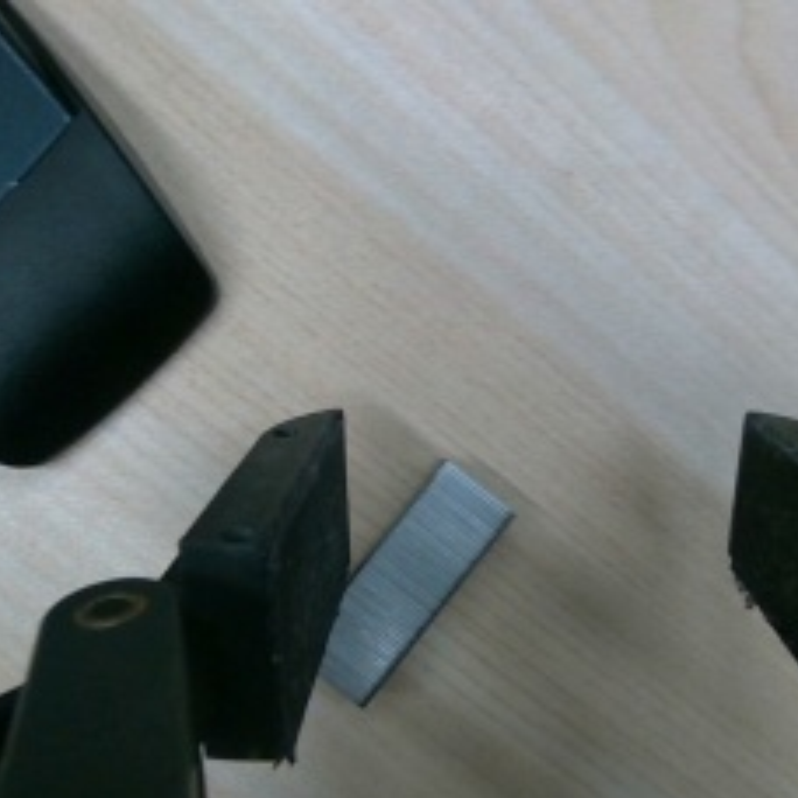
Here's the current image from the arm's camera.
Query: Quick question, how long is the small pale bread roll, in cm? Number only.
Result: Not in this picture.
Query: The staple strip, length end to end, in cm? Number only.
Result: 4
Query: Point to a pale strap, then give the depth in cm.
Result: Not visible.
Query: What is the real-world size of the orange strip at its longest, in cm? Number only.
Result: Not found.
